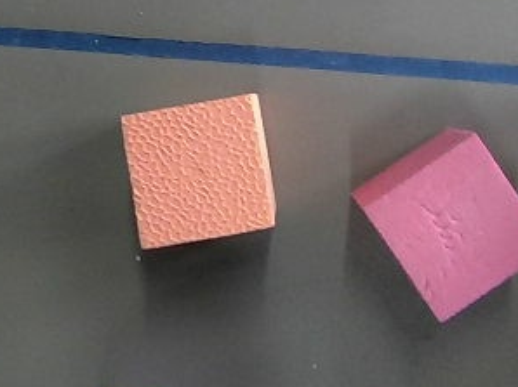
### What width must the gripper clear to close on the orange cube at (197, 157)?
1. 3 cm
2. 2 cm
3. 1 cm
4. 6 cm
4

